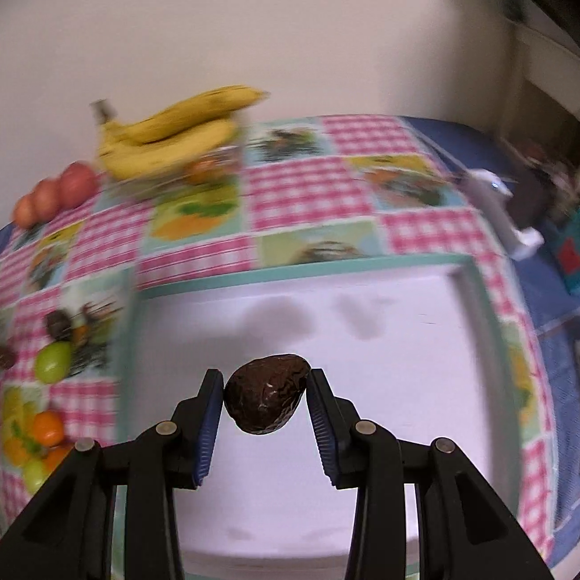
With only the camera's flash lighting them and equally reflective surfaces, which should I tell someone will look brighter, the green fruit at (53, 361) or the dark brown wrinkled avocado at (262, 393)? The dark brown wrinkled avocado
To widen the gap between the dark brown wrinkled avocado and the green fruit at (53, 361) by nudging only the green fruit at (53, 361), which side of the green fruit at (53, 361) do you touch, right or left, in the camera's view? Right
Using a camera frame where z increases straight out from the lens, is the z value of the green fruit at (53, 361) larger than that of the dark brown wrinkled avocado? Yes
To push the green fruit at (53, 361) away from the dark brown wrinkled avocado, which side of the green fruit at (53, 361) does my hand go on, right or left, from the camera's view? Right
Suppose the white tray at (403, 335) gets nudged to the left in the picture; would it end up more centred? Yes
